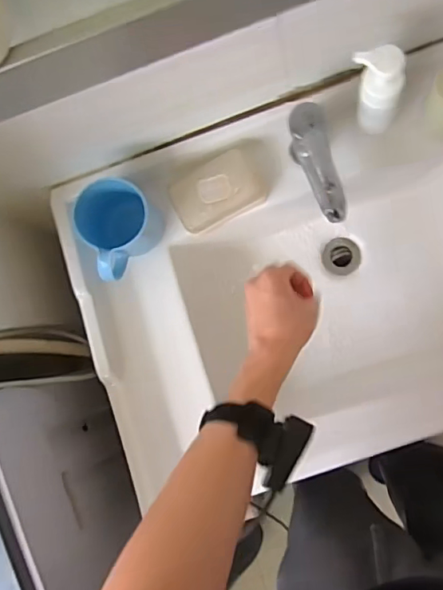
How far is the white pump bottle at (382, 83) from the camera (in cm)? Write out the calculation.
Opposite edges: (378, 46), (384, 131)
Physical size ≈ 10.0 cm
Apparent size = √((384 − 378)² + (131 − 46)²) = 85 px
Focal length ≈ 500 px
Distance from the camera = focal length × physical size ÷ apparent size = 500 × 10.0 ÷ 85 = 58.8 cm
